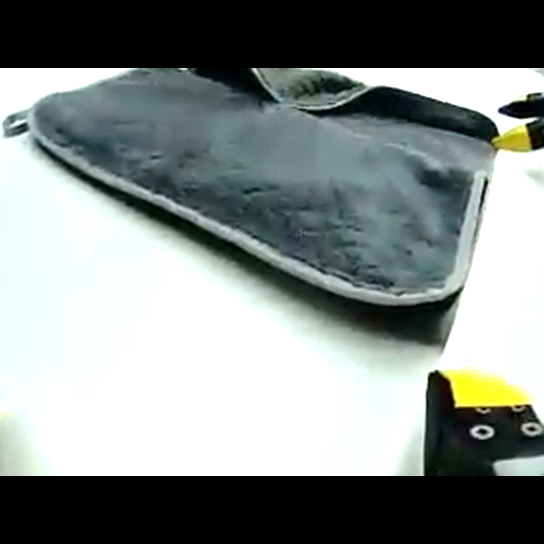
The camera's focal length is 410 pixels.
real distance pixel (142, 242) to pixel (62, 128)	121mm
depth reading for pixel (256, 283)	200mm
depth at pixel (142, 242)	205mm
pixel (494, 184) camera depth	344mm
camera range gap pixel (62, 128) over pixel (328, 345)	67mm
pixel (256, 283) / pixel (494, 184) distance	276mm
